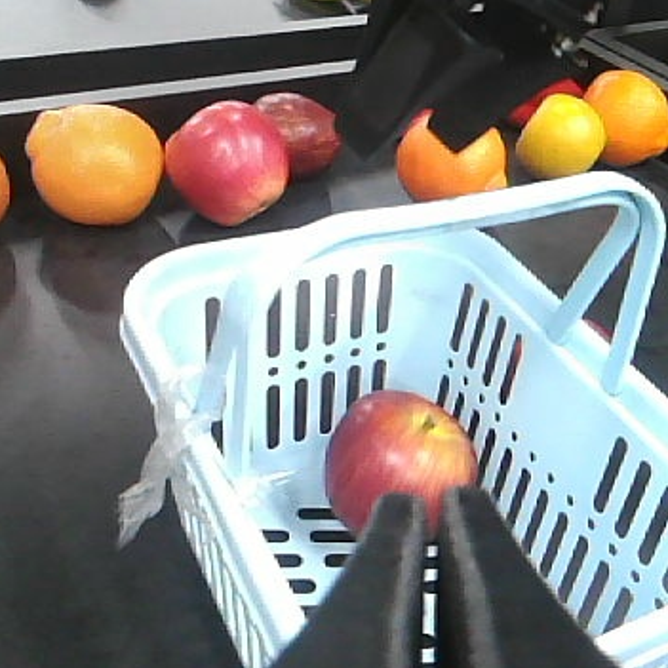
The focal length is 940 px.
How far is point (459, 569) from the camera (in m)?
0.095
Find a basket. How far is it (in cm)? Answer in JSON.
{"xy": [541, 415], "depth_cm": 46.0}
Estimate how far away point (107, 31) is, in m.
1.046
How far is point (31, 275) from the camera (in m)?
0.676
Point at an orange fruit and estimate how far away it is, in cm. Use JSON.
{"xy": [94, 151], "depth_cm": 68.7}
